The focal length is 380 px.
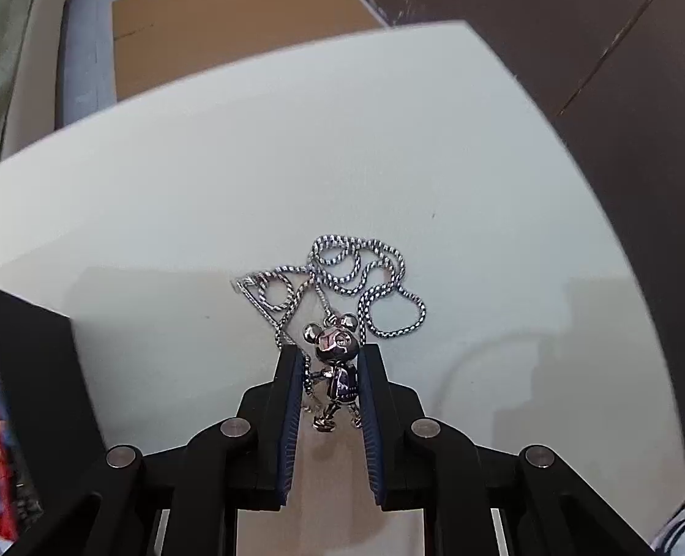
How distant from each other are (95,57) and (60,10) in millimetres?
217

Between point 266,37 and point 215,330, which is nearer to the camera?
point 215,330

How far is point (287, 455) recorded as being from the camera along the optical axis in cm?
7.8

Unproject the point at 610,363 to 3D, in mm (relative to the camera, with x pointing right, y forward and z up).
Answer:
(139, 157, -46)

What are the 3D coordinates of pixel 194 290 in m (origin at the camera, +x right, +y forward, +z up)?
(-0.061, 0.147, -0.006)

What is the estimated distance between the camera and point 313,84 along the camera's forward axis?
0.595ft

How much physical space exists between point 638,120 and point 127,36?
1133 millimetres

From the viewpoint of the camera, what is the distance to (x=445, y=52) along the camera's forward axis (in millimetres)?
199

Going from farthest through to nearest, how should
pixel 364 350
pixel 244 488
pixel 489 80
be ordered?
pixel 489 80, pixel 364 350, pixel 244 488

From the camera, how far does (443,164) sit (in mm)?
176

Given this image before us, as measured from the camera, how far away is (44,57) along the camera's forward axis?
1.624ft

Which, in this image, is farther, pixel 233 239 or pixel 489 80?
pixel 489 80

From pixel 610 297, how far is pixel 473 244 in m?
0.088

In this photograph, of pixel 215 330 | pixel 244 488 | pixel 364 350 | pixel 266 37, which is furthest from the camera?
pixel 266 37

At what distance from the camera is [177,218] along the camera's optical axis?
0.154 m

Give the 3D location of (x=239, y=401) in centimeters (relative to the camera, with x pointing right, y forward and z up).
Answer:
(-4.0, 13.8, -4.9)

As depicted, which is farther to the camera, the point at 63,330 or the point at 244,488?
the point at 63,330

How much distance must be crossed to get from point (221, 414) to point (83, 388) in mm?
62

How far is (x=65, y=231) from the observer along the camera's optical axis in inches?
5.72

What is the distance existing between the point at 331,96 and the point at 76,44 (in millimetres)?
1064

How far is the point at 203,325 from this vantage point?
0.472 feet

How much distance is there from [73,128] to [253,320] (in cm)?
15.3

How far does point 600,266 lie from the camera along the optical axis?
170mm
